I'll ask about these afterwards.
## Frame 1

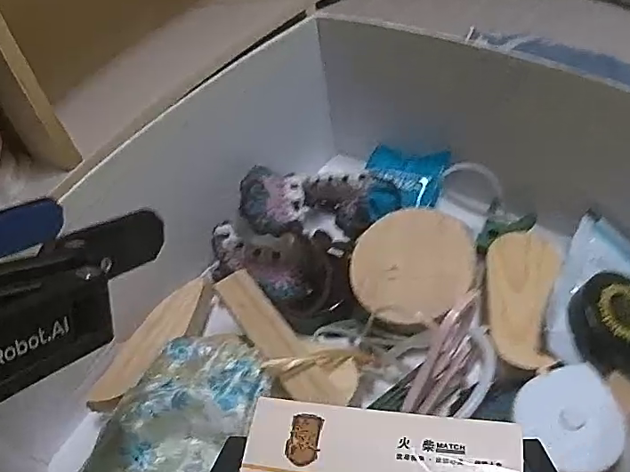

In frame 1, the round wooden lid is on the right.
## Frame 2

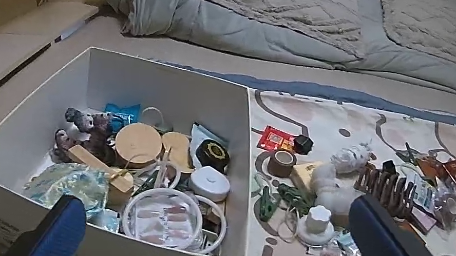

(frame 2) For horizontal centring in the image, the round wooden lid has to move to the right.
